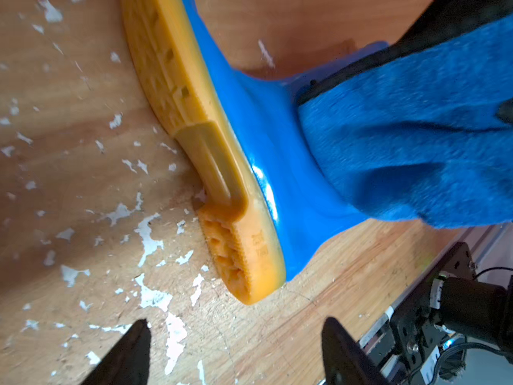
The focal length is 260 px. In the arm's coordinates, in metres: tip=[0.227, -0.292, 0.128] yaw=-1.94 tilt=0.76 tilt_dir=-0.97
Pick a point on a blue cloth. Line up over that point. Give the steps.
Blue cloth: at (415, 150)
Spot straight below the gripper: (163, 277)
Error right in the image ≈ 0.127 m
Error up in the image ≈ 0.079 m
Image right, in the arm's axes = (cos(yaw), sin(yaw)) = (cos(-1.94), sin(-1.94)) = (-0.361, -0.933)
Image up, in the arm's axes = (-sin(yaw), cos(yaw)) = (0.933, -0.361)
Move = error right * image right + error up * image up = 0.127 * (-0.361, -0.933) + 0.079 * (0.933, -0.361) = (0.028, -0.147) m
Goal = tip + move = (0.227, -0.292) + (0.028, -0.147) = (0.255, -0.439) m
Distance to move = sqrt(0.028^2 + (-0.147)^2) = 0.150 m
Lined up to begin with (within 0.02 m)? 0.150 >= 0.02, so no
